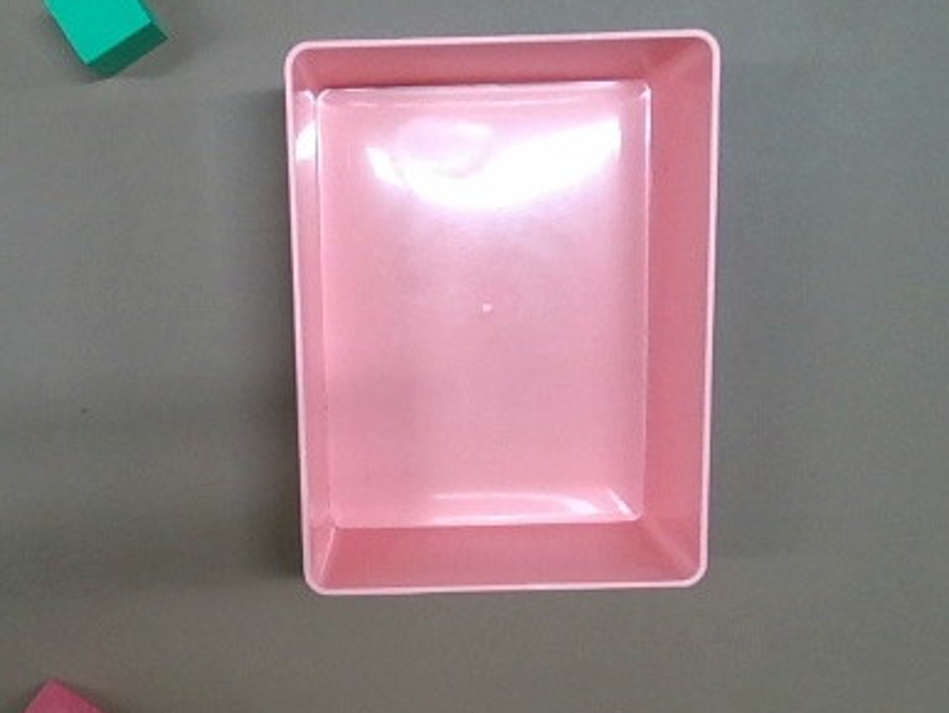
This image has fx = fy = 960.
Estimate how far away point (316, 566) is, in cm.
58.3
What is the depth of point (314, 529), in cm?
59.0
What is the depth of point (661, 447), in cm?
62.8
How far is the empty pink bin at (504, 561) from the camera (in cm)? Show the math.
Physical span ≈ 32.4 cm
Edges: (500, 37), (516, 587)
Span in the image = √((516 − 500)² + (587 − 37)²) = 550 px
Distance from the camera = focal length × physical span / span in the image = 960 × 32.4 / 550 = 56.6 cm
